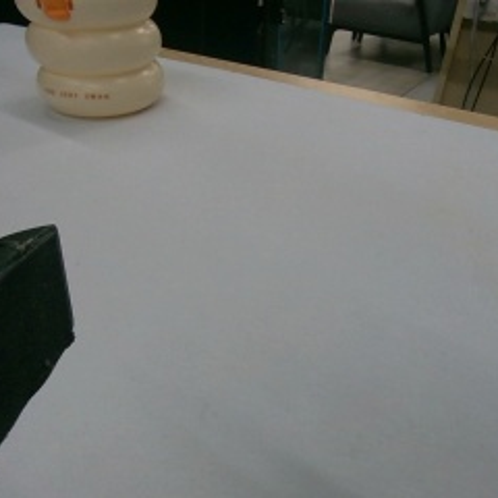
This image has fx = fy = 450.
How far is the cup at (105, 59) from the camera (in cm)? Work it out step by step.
Physical span: about 8.9 cm
Edges: (36, 59), (156, 59)
Span in pixels = 156 - 36 = 120 px
Distance = focal length * physical span / span in pixels = 450 * 8.9 / 120 = 33.4 cm
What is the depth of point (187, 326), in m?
0.185
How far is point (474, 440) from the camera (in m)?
0.147
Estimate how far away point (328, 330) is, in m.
0.185
